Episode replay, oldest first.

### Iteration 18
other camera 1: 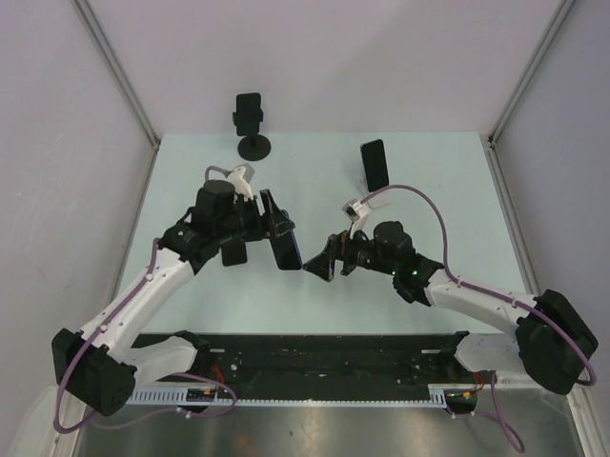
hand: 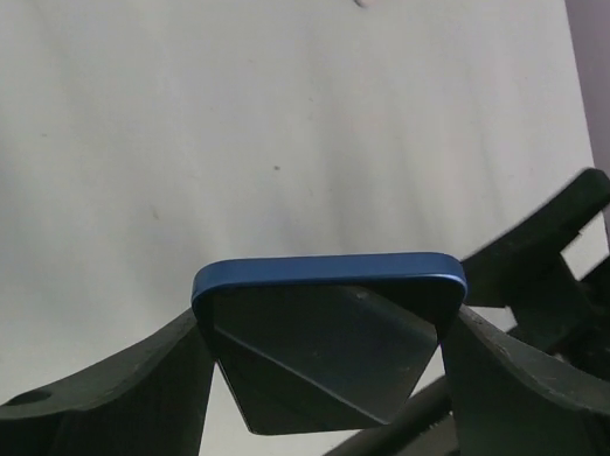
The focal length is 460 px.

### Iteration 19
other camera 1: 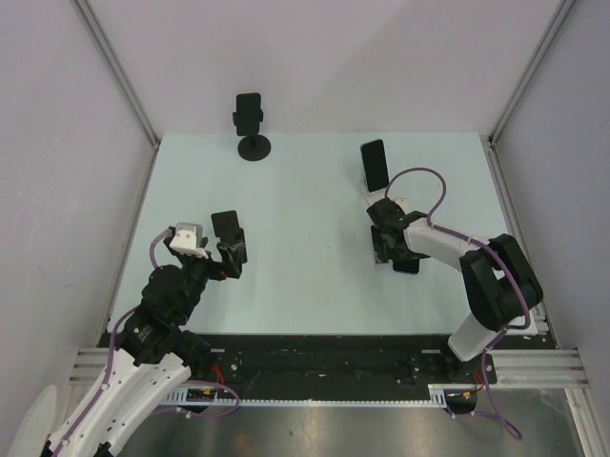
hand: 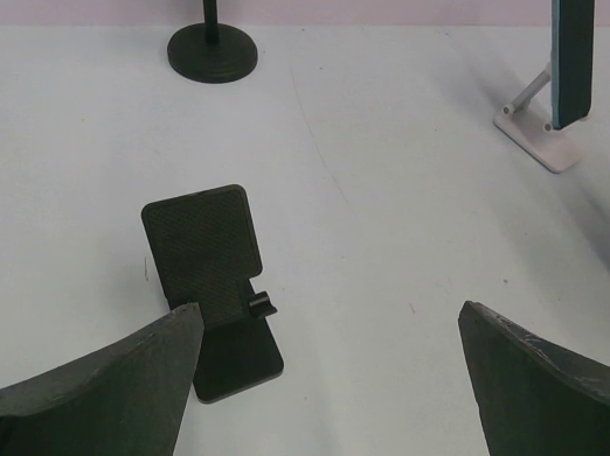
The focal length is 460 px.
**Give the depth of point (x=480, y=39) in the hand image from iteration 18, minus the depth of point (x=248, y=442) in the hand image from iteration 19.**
8.4 inches

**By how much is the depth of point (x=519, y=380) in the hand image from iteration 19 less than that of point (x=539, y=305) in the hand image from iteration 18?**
6.7 inches

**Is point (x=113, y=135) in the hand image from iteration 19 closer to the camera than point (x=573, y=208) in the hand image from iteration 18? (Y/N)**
N

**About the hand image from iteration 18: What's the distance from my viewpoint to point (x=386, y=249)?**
about 17.6 inches

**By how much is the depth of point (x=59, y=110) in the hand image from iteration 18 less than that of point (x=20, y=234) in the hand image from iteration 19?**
4.6 inches

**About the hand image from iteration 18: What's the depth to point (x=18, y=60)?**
about 11.9 inches

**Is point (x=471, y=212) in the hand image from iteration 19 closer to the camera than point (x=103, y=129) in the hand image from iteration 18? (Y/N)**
N

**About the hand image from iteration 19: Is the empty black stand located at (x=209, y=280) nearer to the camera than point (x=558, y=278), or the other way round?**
the empty black stand located at (x=209, y=280)

